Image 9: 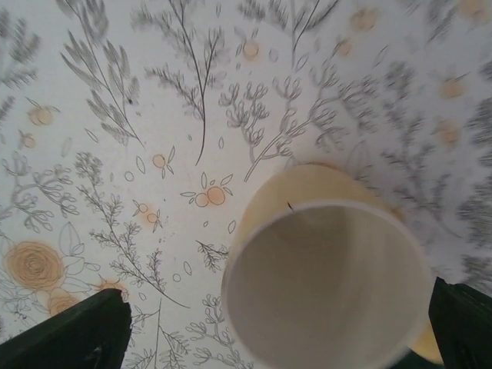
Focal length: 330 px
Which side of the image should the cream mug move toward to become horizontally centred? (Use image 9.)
left
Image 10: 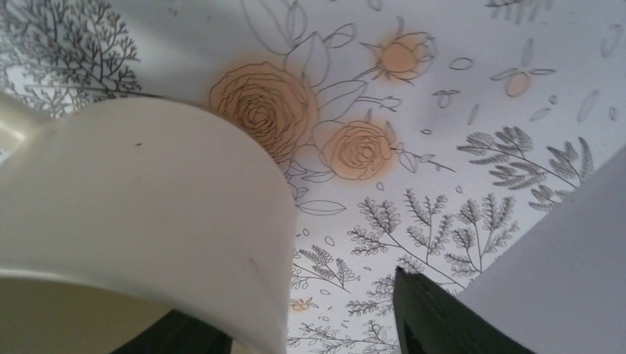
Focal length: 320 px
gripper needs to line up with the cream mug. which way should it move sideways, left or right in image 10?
left
